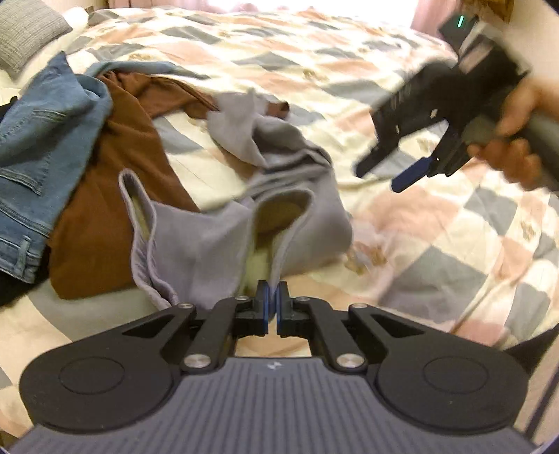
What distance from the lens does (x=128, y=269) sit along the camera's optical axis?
0.269 meters

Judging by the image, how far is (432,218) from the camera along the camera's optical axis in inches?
15.52

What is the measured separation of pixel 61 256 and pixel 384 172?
0.526 m

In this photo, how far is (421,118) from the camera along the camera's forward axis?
177 millimetres

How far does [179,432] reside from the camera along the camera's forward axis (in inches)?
1.41

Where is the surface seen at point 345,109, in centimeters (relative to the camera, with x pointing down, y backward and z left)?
(-26.7, -55.1, -16.4)

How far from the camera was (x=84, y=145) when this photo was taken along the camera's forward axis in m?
0.270

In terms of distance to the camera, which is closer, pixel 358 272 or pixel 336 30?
pixel 358 272

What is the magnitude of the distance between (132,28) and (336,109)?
744mm

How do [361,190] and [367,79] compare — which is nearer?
[361,190]

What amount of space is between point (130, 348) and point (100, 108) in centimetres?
36.2

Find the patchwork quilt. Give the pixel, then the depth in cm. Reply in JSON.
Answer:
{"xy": [436, 223], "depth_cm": 38.8}

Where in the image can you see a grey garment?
(223, 230)

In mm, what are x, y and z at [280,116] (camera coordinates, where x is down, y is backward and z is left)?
(-207, -473, -12)

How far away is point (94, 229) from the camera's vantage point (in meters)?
0.259

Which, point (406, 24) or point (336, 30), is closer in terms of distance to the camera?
point (336, 30)

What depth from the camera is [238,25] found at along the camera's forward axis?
0.780m

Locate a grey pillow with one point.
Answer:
(24, 31)

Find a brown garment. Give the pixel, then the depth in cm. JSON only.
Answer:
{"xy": [111, 195], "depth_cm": 28.5}

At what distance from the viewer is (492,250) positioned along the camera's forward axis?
36.7 cm

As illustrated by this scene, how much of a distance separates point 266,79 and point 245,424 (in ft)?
2.164
